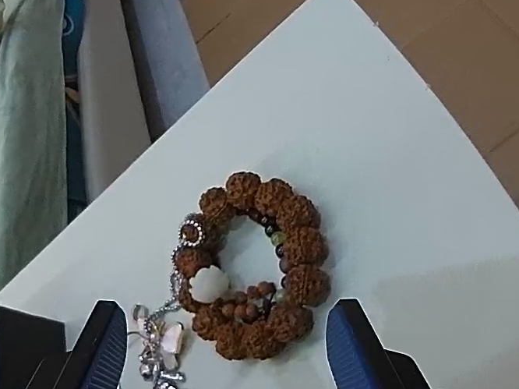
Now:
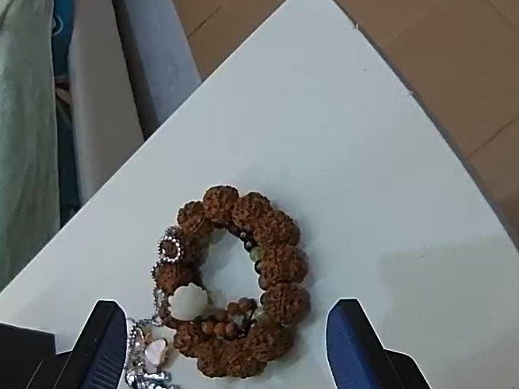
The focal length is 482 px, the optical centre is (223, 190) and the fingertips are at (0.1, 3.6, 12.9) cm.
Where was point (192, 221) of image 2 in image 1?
[214, 205]
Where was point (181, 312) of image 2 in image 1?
[203, 294]
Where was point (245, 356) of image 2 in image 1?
[266, 337]
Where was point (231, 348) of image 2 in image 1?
[252, 329]
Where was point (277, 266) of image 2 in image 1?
[300, 247]
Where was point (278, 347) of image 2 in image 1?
[299, 327]
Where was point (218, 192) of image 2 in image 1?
[241, 178]
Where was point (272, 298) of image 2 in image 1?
[294, 278]
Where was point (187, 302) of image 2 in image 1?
[208, 284]
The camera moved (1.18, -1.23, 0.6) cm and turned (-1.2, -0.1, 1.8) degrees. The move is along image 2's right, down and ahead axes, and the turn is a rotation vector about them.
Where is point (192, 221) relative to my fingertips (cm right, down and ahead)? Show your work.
Same point in image 1: (214, 205)
Lens distortion: small
Corrected for the turn = (214, 205) rotated by (1.2, 0.1, -1.8) degrees = (215, 195)
Shift in y = 195 - 221 = -26 px
Pixels from centre = 195 - 190 = 5 px
Depth = (focal length * move down - pixels from centre * move ahead) / shift = (482 * (-1.23) - 5 * 0.6) / (-26) = (-592.86 - 3) / (-26) = -595.86 / (-26) = 22.9 cm
Right of the camera = (x - centre x) * depth / focal length = (192 - 223) * 22.9 / 482 = -1.5 cm
Down from the camera = (y - centre y) * depth / focal length = (221 - 190) * 22.9 / 482 = 1.5 cm
Offset = (right, down, depth) - fingertips = (-1.5, 1.5, 22.9) - (0.1, 3.6, 12.9) = (-1.6, -2.1, 10.0) cm
Would closing now pinch that exact spot? no
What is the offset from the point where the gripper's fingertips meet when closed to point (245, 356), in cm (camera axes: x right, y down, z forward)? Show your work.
Same point in image 1: (266, 337)
Lens distortion: too large to triangulate
Depth: about 20.1 cm
Right of the camera: about 1.0 cm
Down from the camera: about 7.2 cm
Offset = (right, down, depth) - fingertips = (1.0, 7.2, 20.1) - (0.1, 3.6, 12.9) = (0.9, 3.6, 7.2) cm
Would closing now pinch that exact spot? no
